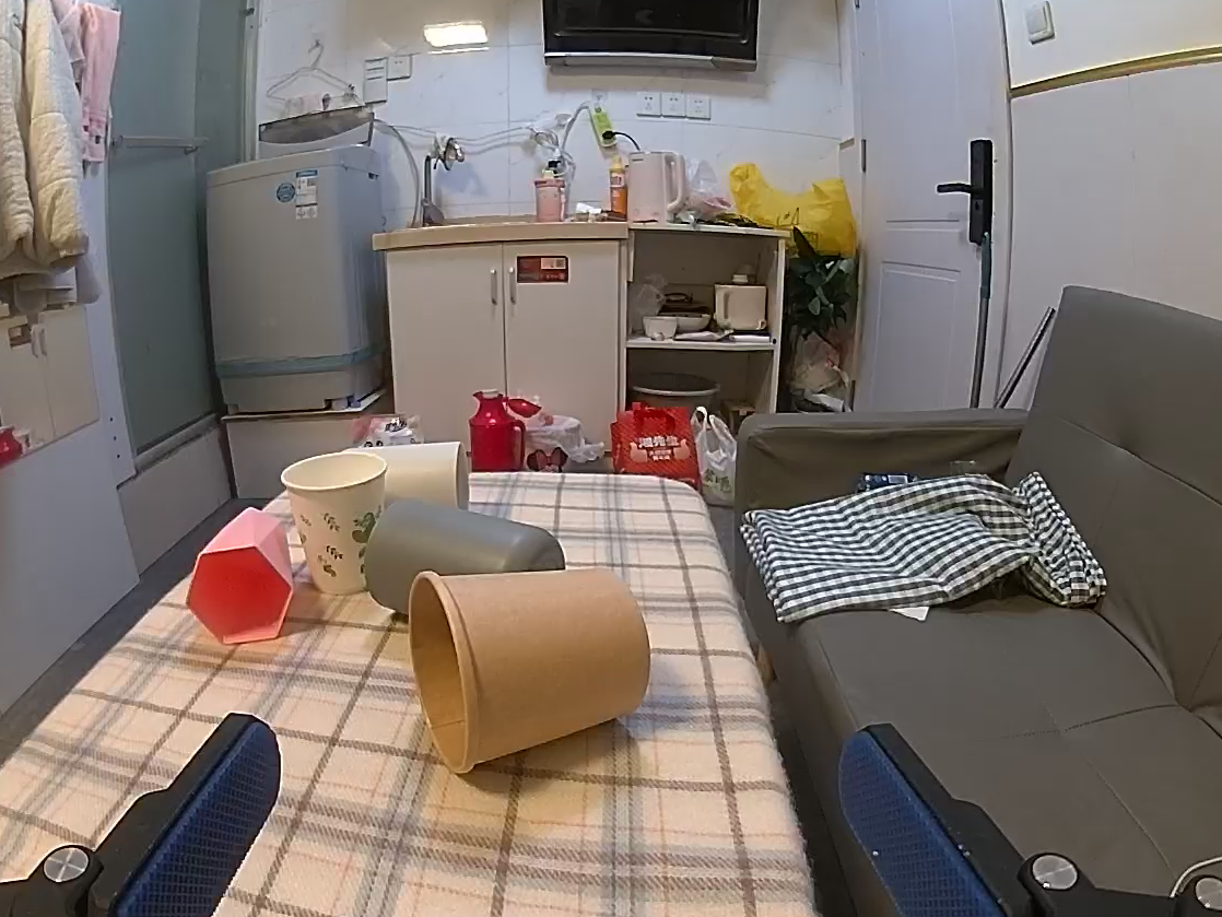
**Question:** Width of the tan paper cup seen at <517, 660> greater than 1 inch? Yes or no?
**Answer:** Yes.

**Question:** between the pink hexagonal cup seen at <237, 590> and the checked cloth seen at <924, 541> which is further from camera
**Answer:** The checked cloth.

